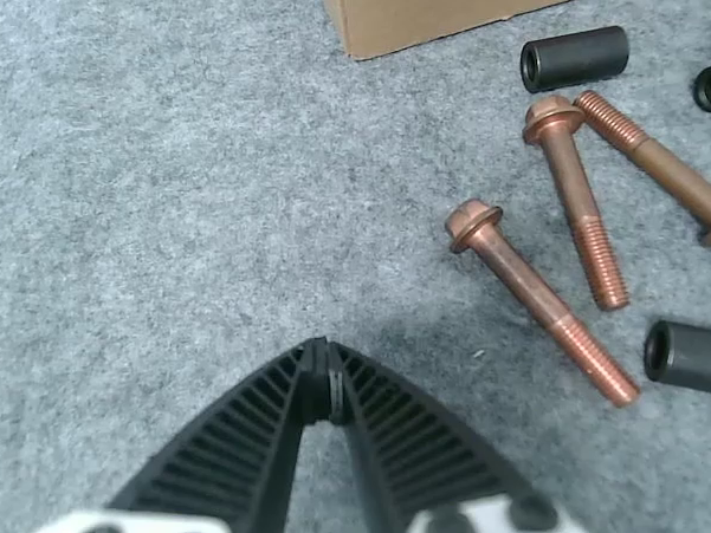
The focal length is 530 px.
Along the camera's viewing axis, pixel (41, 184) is 0.20 metres out.
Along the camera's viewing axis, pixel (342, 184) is 0.19 metres out.
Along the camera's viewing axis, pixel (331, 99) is 0.21 metres out.
